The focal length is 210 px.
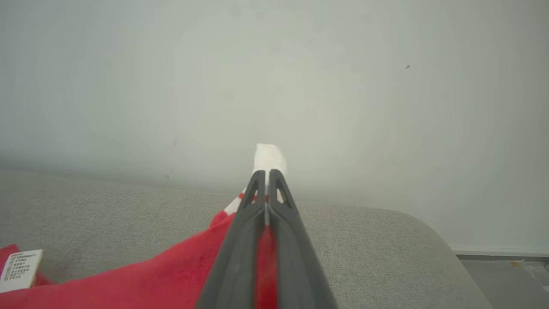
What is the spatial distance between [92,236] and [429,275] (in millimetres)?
397

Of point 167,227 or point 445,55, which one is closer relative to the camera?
point 167,227

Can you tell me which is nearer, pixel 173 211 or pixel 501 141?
pixel 173 211

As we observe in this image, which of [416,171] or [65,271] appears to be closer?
[65,271]

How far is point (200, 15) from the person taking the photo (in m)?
0.282

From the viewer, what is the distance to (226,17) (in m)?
0.284

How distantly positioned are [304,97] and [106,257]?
335 mm

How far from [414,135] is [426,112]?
4.5cm

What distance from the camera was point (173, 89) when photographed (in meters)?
0.340

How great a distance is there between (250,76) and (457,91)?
335 millimetres

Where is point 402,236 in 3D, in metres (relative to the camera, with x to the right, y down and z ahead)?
(0.179, 0.093, 0.291)

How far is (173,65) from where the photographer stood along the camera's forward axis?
1.046ft

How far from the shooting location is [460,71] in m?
0.312

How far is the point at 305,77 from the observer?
32.6 cm

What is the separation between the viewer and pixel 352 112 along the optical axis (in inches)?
14.00

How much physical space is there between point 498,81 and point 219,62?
0.441m

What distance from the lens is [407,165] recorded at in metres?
0.413

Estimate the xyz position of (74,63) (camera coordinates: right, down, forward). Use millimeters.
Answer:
(-319, -169, 316)

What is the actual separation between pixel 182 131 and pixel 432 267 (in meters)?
0.432

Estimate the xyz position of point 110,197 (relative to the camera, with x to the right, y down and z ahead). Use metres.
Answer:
(-0.234, 0.038, 0.291)

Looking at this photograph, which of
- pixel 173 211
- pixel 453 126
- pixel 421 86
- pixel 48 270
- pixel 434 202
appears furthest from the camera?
pixel 434 202

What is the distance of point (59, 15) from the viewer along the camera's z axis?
0.917ft

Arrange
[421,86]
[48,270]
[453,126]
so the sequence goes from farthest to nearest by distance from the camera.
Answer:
[453,126], [421,86], [48,270]
